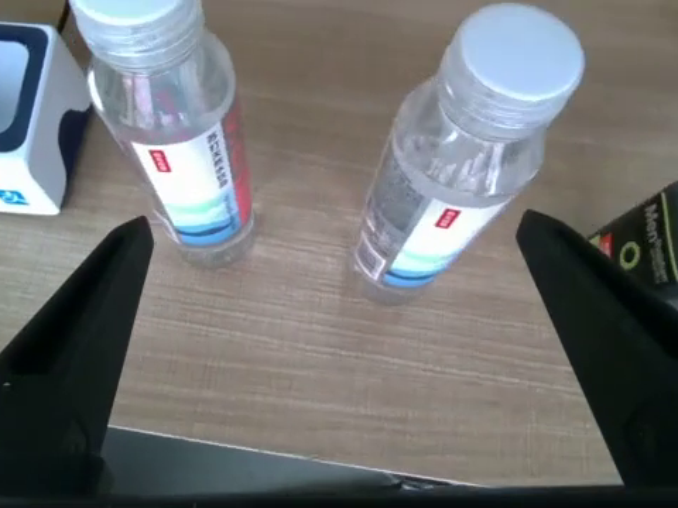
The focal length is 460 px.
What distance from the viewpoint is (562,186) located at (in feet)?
1.22

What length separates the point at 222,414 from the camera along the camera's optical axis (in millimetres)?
277

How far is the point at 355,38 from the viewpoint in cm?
39.5

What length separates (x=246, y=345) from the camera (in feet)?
0.96

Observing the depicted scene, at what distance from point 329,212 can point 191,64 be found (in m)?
0.19

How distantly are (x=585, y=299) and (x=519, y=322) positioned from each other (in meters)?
0.25

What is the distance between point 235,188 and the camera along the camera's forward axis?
0.23 m

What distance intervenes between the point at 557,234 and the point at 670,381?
4.0 cm

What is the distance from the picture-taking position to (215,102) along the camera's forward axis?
6.67 inches

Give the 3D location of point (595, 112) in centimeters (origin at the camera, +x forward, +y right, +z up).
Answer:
(40.2, 21.3, 11.9)

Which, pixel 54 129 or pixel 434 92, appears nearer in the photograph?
pixel 434 92

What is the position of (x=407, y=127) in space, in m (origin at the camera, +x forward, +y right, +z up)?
(0.170, 0.024, 0.046)

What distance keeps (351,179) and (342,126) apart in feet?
0.16

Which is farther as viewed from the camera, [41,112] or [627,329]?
[41,112]

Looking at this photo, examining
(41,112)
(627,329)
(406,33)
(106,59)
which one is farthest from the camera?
(406,33)

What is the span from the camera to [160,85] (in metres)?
0.15

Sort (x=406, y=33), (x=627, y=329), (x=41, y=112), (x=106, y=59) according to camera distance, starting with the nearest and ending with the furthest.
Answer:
1. (x=627, y=329)
2. (x=106, y=59)
3. (x=41, y=112)
4. (x=406, y=33)

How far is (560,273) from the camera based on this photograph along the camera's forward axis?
10.4cm

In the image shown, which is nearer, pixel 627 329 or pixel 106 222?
pixel 627 329

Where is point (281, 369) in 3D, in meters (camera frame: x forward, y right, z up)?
(0.292, -0.037, -0.074)

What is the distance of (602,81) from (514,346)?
0.26m

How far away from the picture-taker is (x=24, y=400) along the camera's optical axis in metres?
0.07
